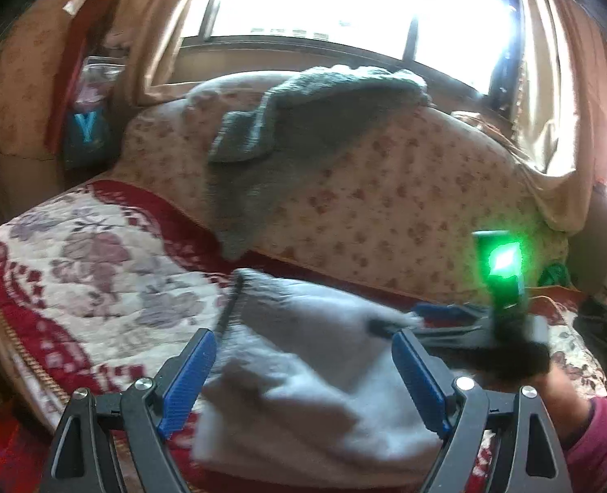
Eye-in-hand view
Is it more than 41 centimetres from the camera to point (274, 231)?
Yes.
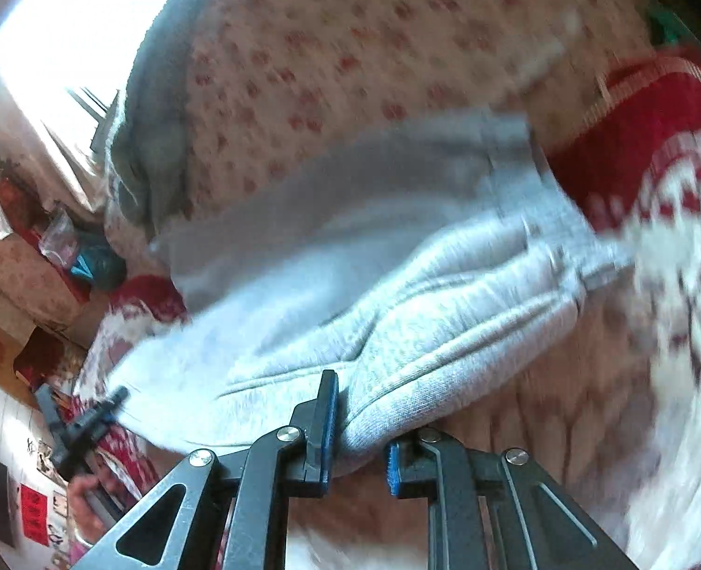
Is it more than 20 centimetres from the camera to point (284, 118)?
Yes.
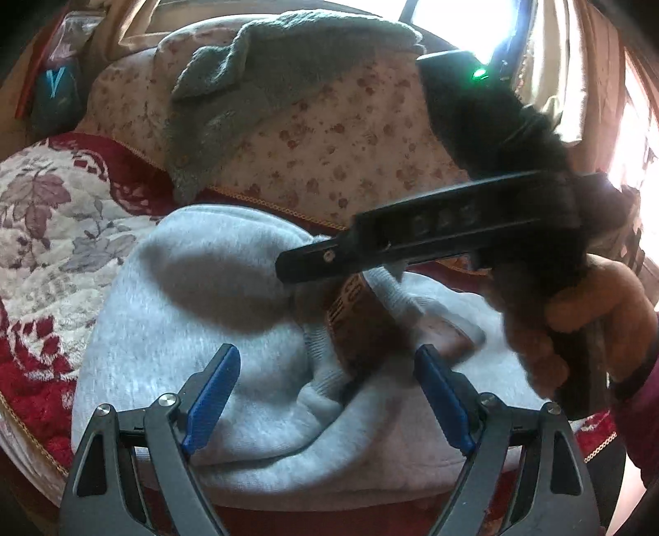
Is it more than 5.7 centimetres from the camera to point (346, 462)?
Yes.
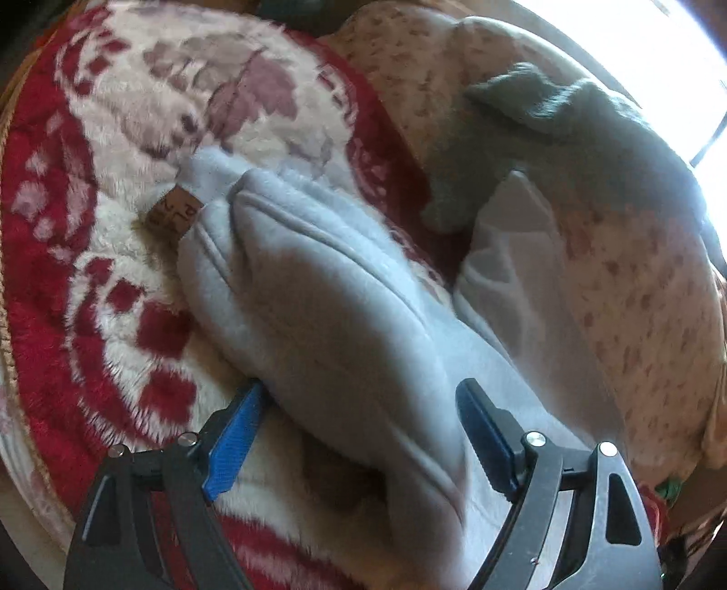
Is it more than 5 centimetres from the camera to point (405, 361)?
Yes.
